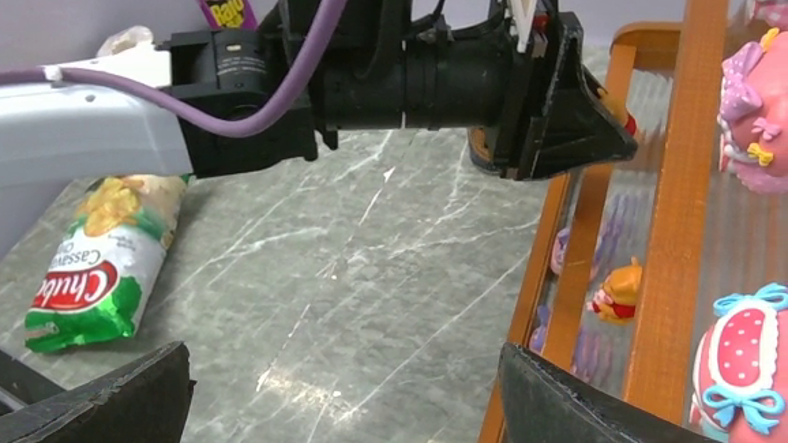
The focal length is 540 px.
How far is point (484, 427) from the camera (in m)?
0.476
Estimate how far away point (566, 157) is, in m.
0.345
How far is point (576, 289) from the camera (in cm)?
37.2
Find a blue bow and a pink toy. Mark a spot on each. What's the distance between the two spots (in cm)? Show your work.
Blue bow: at (720, 398), depth ~ 15.3 cm
Pink toy: at (753, 115), depth ~ 19.9 cm
Offset across the image ~ 10.7 cm
Depth offset = 19.9 - 15.3 = 4.6 cm
Total distance = sqrt(offset across the image**2 + depth offset**2) = sqrt(10.7**2 + 4.6**2) = 11.6 cm
